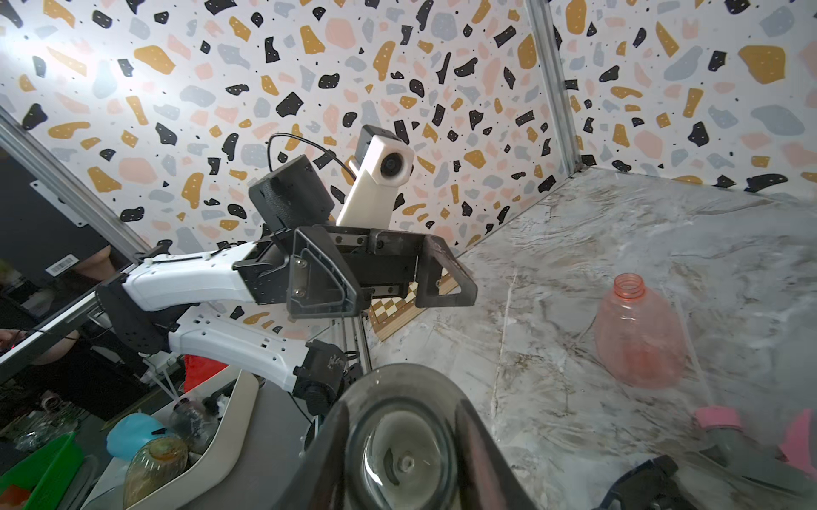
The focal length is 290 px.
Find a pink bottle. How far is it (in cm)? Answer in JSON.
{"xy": [639, 335], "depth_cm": 31.9}
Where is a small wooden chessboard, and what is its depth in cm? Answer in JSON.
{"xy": [392, 312], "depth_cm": 65.8}
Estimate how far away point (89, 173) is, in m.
0.569
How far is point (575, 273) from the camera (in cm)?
52.2
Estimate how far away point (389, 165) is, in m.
0.227
